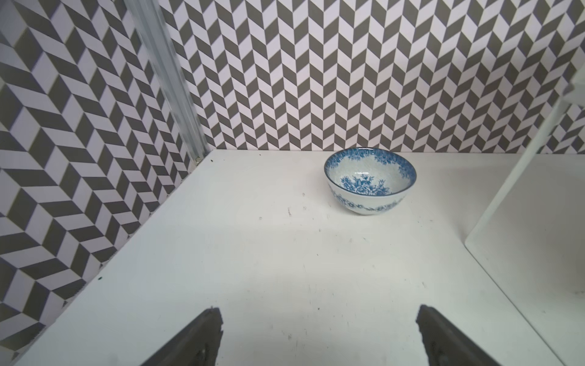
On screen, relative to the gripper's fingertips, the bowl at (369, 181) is higher.
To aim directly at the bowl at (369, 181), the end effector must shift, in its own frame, down.
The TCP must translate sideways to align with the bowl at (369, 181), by 4.0 in to the right.
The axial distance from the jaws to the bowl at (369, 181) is 9.3 in.
